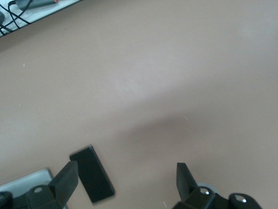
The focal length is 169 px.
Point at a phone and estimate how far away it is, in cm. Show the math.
Position in the image: (92, 174)
Opposite edges: (80, 151), (104, 199)
Apparent span = sqrt((104 - 80)^2 + (199 - 151)^2) = 54 px
Actual span: about 15.2 cm
Depth = focal length * actual span / apparent span = 169 * 15.2 / 54 = 47.6 cm
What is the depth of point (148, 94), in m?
0.445
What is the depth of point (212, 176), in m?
0.452
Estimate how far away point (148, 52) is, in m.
0.437
